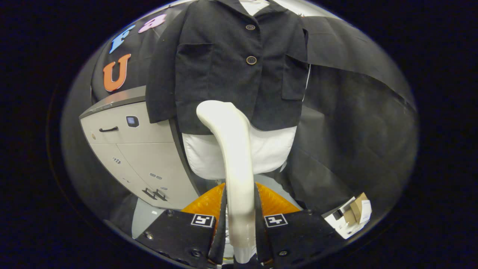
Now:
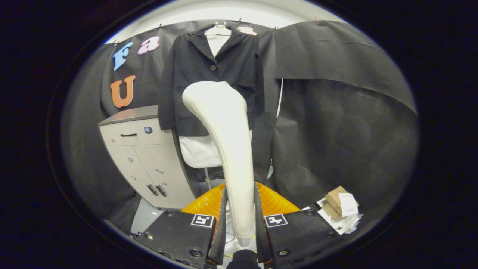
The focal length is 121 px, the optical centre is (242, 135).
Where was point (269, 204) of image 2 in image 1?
on the gripper
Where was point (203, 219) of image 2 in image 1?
on the gripper
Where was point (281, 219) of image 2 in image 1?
on the gripper
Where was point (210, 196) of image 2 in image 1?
on the gripper
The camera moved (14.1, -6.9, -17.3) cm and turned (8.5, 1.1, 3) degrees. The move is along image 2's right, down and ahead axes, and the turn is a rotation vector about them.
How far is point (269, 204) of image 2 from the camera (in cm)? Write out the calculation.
In image 1: it moves with the camera, so can't triangulate
Estimated depth ≈ 9.0 cm
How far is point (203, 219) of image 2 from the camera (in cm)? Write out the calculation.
In image 1: it moves with the camera, so can't triangulate
Estimated depth ≈ 5.9 cm
